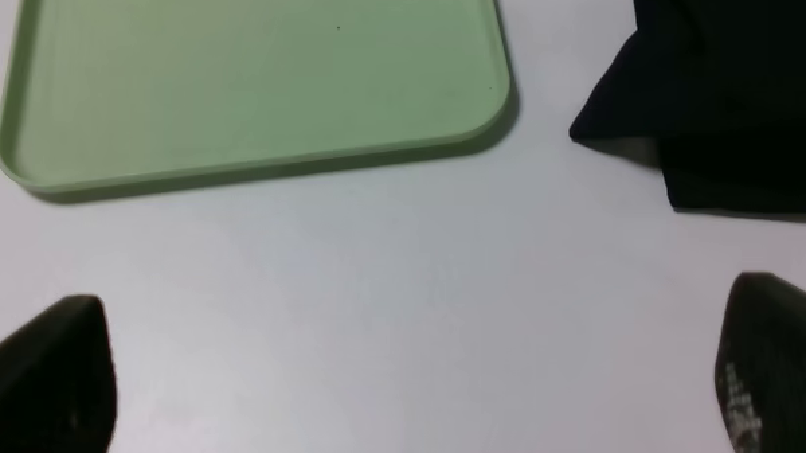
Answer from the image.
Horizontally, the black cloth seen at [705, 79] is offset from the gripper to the right.
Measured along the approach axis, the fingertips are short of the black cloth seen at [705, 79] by 25.6 centimeters.
